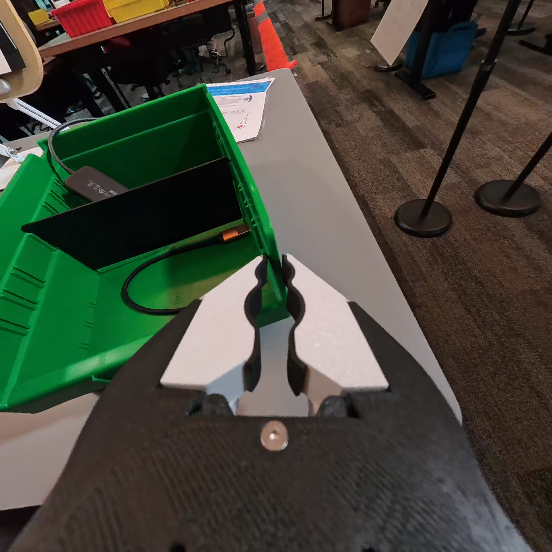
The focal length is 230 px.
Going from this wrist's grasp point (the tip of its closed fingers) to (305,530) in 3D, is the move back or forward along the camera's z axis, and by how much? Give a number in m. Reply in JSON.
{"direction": "back", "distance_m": 0.114}

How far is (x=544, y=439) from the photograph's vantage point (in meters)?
0.65

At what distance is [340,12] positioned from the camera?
9.904 ft

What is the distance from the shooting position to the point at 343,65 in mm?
2406

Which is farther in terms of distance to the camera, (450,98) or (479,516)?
(450,98)

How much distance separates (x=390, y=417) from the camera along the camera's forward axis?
57mm

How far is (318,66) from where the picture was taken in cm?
251.4

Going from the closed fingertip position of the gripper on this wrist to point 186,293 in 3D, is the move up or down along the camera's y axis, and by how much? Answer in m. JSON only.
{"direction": "down", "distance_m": 0.032}

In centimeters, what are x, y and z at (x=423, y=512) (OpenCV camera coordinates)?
(2.6, 4.1, 4.0)

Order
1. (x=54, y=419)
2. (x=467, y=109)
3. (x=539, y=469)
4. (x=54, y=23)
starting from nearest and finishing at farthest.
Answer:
(x=54, y=419), (x=539, y=469), (x=467, y=109), (x=54, y=23)

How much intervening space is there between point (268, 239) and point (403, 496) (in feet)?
0.37

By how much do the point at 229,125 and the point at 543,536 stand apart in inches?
46.44

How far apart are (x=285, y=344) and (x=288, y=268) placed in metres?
0.09

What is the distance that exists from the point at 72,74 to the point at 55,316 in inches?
88.39

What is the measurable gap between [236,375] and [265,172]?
1.059ft

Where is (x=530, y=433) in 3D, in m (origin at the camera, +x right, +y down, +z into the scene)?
(0.728, 0.450, 0.664)

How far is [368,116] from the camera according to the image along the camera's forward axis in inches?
69.22

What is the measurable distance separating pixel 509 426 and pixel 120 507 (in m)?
1.04

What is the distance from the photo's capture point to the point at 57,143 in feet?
0.90

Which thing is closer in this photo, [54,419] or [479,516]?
[479,516]

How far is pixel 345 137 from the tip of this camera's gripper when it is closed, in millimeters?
1866

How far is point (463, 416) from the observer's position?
2.328 ft

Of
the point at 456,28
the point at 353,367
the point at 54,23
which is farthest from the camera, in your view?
the point at 54,23

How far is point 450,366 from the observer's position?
78.8 cm

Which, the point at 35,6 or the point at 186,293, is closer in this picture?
the point at 186,293

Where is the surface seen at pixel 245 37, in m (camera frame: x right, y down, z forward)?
(-0.197, -1.550, 1.507)

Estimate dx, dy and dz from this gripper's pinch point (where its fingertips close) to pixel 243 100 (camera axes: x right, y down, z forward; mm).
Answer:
(-69, -359, 341)
